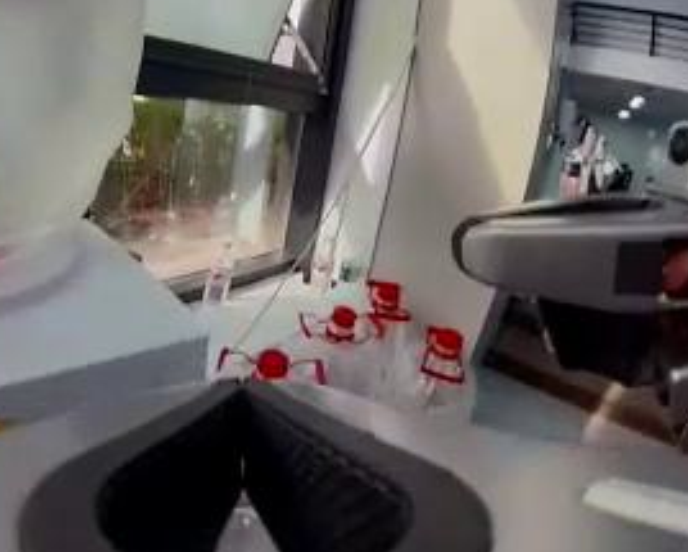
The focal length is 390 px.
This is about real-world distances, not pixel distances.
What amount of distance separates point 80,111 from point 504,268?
233mm

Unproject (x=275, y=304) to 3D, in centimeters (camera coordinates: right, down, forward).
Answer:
(-21.4, 9.3, 123.9)

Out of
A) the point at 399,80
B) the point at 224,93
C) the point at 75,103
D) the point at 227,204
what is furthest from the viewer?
the point at 227,204

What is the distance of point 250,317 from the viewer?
1.13 m

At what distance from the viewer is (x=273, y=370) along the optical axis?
79.8 centimetres

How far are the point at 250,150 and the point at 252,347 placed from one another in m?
0.75

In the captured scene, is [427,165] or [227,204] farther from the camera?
[227,204]

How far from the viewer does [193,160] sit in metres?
1.12

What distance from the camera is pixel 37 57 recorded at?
0.431ft

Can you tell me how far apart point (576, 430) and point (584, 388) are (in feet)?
0.69

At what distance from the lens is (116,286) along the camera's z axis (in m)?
0.28

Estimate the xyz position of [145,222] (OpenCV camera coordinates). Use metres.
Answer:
(-0.598, -0.151, 1.061)

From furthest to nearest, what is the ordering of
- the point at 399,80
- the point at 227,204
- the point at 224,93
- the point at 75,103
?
the point at 227,204 > the point at 399,80 > the point at 224,93 > the point at 75,103

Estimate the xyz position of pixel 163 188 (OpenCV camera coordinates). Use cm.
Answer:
(-54.6, -25.7, 106.7)

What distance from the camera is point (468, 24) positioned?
101.2 cm

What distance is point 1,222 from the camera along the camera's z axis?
0.15 metres

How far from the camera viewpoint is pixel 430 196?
1.23m

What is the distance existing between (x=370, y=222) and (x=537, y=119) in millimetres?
613

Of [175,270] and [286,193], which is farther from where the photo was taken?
[286,193]

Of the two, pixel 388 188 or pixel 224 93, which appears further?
pixel 388 188

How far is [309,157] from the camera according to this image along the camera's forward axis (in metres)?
1.41

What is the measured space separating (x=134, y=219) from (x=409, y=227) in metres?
0.87

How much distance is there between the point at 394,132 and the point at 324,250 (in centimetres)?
47.9
